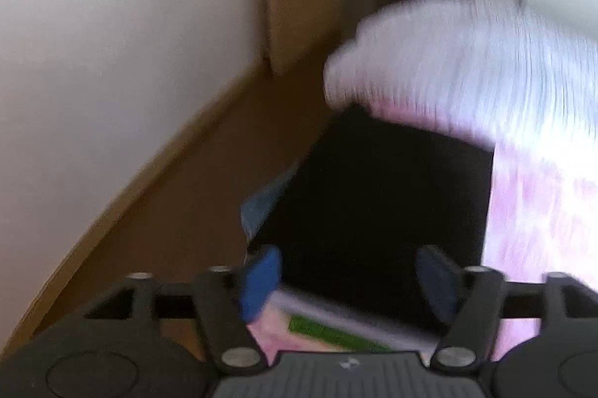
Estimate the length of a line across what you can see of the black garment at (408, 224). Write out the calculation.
Physical span ≈ 21.2 cm
Edge pixels: (288, 185), (482, 249)
Span in pixels = √((482 − 288)² + (249 − 185)²) = 204 px
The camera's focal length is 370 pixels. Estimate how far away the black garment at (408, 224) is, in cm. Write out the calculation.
Distance = focal length × physical span / span in pixels = 370 × 21.2 / 204 = 38.5 cm
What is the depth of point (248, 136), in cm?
156.6
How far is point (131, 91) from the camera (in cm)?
112.4
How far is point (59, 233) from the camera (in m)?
0.925
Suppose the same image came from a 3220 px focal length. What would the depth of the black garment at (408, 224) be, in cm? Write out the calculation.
Distance = focal length × physical span / span in pixels = 3220 × 21.2 / 204 = 334.6 cm
